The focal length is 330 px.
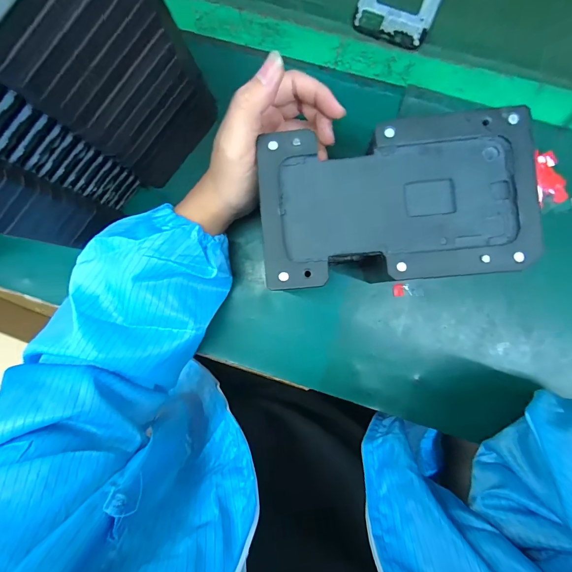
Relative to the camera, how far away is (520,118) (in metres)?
0.227

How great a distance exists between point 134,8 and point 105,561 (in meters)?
0.319

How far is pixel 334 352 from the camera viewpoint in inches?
12.87

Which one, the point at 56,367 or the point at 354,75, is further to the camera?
the point at 354,75

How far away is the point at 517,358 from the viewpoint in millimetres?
318

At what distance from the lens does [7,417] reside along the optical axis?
0.761 ft

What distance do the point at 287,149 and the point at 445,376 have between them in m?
0.253

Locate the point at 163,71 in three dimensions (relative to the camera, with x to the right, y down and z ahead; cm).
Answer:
(-9.0, -15.7, 24.4)

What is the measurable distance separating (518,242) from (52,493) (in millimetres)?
338

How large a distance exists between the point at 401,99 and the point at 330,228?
0.181 metres

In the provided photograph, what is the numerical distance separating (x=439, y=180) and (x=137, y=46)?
21.9 cm

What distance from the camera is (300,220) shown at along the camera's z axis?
0.239 m

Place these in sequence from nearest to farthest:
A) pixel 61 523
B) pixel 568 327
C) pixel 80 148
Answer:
pixel 61 523 → pixel 80 148 → pixel 568 327

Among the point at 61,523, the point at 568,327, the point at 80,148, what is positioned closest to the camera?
the point at 61,523

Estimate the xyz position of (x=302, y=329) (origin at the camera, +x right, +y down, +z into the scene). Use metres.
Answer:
(0.017, 0.043, 0.327)

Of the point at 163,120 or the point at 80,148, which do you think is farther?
the point at 163,120

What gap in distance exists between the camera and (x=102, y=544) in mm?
193

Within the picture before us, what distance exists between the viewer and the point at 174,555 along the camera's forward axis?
0.193 meters

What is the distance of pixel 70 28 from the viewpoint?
0.174 meters

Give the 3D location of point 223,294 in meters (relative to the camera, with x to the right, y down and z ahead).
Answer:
(-0.059, 0.008, 0.314)

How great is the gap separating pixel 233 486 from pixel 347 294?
0.188m

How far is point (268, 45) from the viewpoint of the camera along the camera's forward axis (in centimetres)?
33.8

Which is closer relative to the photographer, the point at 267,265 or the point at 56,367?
the point at 267,265
